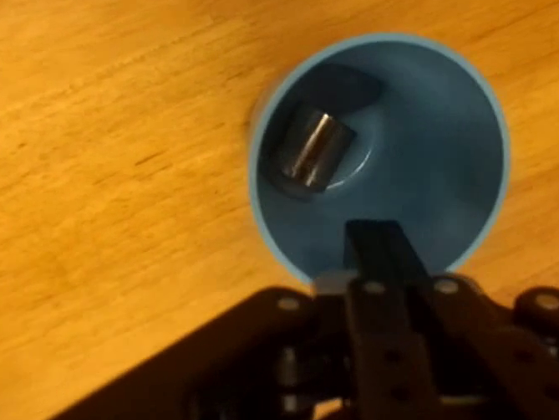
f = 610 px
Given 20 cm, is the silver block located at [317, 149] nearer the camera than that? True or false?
False.
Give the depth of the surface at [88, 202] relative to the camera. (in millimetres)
Around 251 mm.
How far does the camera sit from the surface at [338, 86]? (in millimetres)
Around 248 mm.
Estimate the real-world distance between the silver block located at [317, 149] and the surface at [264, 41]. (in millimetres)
Around 48 mm.
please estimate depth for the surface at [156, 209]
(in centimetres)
Around 25.7 cm.
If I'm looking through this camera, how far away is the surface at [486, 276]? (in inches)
Around 11.5 in.
